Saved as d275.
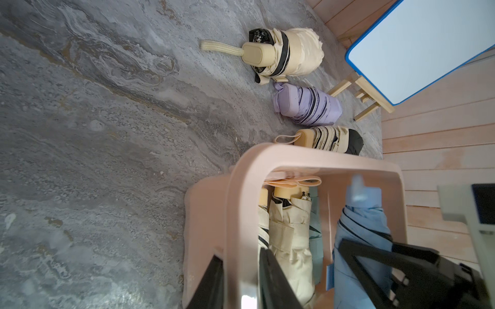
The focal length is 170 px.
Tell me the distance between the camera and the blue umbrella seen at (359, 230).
~7.3 inches

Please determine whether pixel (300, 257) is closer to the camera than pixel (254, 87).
yes

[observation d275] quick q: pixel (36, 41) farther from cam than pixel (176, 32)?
no

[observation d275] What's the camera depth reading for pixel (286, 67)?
~10.7 inches

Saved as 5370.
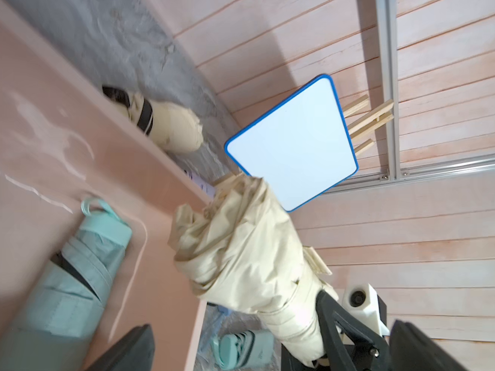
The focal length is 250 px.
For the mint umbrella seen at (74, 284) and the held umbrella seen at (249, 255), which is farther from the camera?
the mint umbrella

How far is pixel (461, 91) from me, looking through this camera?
~20.9 inches

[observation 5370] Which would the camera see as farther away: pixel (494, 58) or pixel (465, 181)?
pixel (465, 181)

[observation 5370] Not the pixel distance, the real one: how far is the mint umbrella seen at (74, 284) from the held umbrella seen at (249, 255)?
~7.7 inches

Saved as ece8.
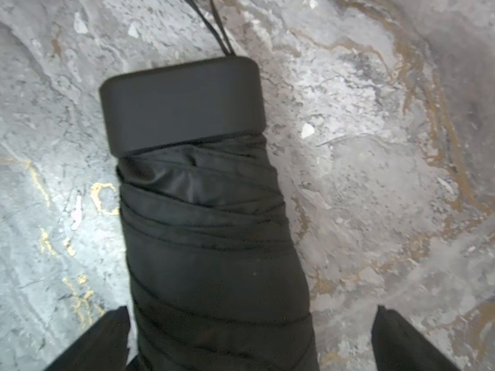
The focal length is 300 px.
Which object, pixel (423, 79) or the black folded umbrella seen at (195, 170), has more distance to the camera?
pixel (423, 79)

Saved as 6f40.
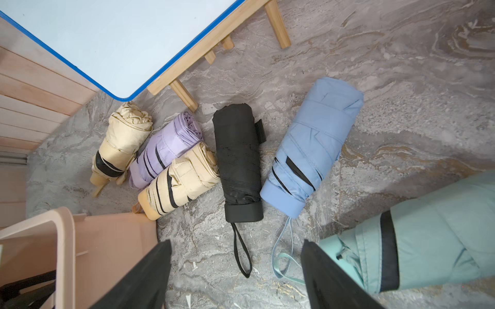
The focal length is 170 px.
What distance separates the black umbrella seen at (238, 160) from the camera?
~9.2 inches

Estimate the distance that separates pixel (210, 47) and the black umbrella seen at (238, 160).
~5.6 inches

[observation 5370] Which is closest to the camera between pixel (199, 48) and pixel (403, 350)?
pixel (403, 350)

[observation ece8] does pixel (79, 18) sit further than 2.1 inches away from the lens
yes

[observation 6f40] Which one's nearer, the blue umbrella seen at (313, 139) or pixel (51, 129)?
the blue umbrella seen at (313, 139)

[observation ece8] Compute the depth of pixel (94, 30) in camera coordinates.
~4.3 inches

